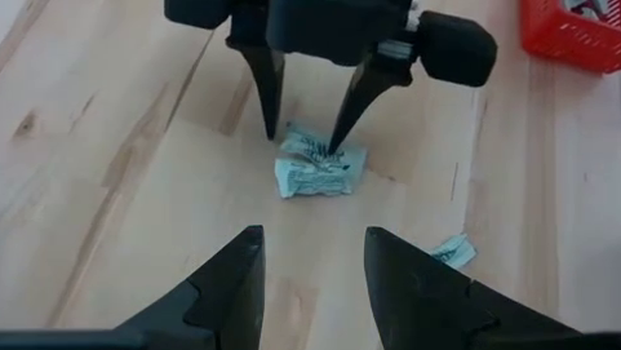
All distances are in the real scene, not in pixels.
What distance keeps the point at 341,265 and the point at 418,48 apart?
0.142 meters

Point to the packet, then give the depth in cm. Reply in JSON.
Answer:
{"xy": [316, 171], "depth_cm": 28.5}

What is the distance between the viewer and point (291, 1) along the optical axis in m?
0.177

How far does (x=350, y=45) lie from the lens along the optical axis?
0.188m

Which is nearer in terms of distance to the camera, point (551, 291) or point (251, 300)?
point (251, 300)

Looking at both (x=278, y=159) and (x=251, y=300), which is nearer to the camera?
(x=251, y=300)

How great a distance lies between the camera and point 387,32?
0.183 m

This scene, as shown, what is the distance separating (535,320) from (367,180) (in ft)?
0.791

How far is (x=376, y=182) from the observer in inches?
12.02

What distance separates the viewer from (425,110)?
0.341m

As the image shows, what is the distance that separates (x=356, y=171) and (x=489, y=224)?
0.106 metres

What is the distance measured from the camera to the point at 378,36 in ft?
0.604

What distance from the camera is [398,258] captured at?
8.7 cm

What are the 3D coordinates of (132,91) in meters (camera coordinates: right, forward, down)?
(-0.125, 0.284, -0.059)

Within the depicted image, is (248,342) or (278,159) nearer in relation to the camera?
(248,342)

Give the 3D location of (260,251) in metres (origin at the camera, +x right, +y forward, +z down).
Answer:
(-0.011, 0.091, 0.017)

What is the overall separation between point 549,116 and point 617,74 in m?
0.105

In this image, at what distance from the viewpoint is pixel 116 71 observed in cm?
28.6

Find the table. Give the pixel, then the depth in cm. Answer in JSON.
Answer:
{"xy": [311, 258], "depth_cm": 27.2}
